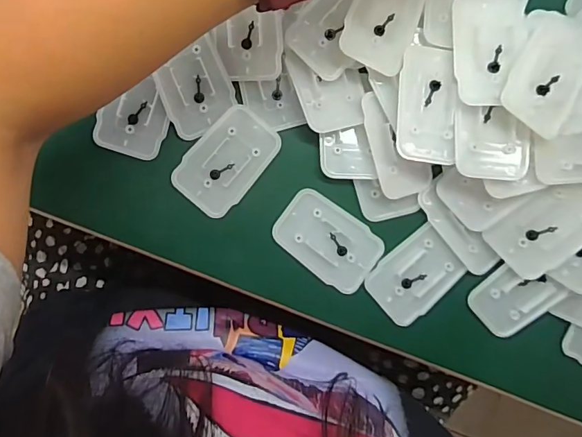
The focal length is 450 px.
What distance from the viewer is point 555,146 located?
0.959ft

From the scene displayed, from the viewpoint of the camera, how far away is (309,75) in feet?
0.928

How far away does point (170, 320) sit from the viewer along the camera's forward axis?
0.360 meters

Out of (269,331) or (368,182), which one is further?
(269,331)

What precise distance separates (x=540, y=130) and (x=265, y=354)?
239 millimetres

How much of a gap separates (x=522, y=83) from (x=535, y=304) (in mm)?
148

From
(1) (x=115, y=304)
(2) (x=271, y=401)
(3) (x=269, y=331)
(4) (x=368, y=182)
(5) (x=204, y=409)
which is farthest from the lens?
(1) (x=115, y=304)

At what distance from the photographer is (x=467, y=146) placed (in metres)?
0.285

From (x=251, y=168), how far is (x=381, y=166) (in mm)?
81

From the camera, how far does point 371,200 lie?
314 millimetres

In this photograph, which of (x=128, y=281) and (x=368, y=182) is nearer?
(x=368, y=182)

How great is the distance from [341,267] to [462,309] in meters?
0.087

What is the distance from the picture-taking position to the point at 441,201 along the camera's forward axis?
0.314 m

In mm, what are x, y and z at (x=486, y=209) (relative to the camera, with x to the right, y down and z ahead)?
(121, -8, 311)

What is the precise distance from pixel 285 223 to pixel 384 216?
0.218ft

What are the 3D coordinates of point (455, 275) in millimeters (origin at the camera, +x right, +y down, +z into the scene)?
(106, 35, 328)

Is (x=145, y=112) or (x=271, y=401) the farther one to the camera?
(x=145, y=112)

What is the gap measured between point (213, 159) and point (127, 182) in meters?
0.057

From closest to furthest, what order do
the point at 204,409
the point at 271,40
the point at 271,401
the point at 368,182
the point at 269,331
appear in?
the point at 204,409 < the point at 271,401 < the point at 271,40 < the point at 368,182 < the point at 269,331

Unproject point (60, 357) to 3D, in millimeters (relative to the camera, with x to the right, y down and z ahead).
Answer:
(-220, 131, 426)

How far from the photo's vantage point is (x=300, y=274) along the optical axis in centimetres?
31.1

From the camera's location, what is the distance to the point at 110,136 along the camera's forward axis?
0.275 metres

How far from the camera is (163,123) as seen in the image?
0.918 feet
